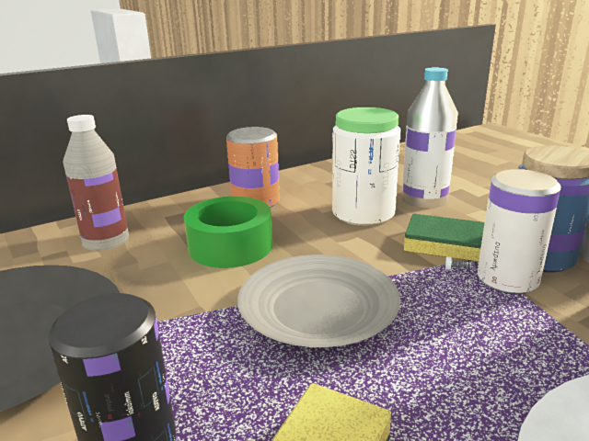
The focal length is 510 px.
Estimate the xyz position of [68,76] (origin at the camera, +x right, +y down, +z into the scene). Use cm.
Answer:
(-31.8, -20.2, 72.3)

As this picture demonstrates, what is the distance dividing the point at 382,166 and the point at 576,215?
23.3cm

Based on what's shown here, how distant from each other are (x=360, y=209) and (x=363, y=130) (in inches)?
4.35

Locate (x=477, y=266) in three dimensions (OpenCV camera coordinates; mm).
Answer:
(216, 55, 608)

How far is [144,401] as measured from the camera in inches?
13.15

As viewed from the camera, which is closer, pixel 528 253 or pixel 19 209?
pixel 528 253

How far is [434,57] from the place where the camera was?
1056mm

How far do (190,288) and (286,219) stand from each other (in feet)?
0.674

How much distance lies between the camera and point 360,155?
2.183 feet

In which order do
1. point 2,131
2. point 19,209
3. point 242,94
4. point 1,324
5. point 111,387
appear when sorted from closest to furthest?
point 111,387 → point 1,324 → point 2,131 → point 19,209 → point 242,94

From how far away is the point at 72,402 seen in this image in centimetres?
32.7

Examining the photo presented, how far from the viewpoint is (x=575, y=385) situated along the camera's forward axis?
41.3cm

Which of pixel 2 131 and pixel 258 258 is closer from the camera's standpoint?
pixel 258 258

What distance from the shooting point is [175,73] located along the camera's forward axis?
2.615ft

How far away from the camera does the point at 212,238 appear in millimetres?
606

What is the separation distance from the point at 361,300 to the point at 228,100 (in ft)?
1.514

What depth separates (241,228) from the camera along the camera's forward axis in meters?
0.610
